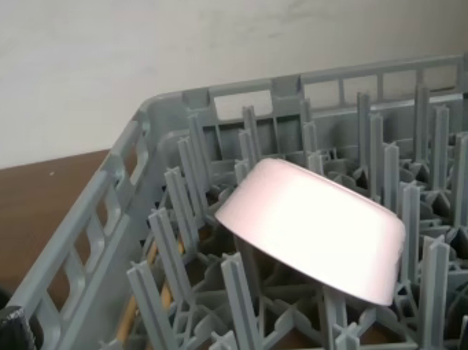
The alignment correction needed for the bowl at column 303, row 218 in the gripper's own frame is 3 cm right and 5 cm down.
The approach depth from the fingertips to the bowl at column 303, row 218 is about 14 cm.
